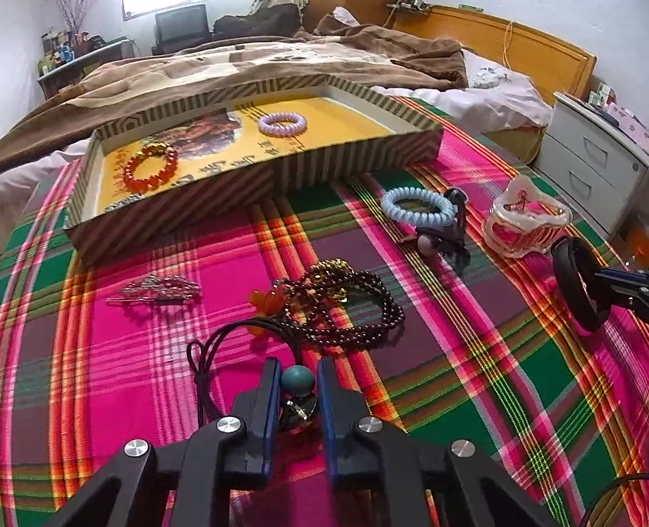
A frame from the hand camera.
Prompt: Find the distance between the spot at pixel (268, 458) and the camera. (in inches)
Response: 2.4 in

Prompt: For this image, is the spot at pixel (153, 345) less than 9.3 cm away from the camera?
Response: no

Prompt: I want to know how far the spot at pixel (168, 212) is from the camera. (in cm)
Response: 17.7 cm

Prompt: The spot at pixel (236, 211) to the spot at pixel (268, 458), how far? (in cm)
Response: 17.4 cm

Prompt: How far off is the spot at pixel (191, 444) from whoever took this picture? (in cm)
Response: 6.0 cm

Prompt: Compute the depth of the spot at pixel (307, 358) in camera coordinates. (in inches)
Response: 5.3 in

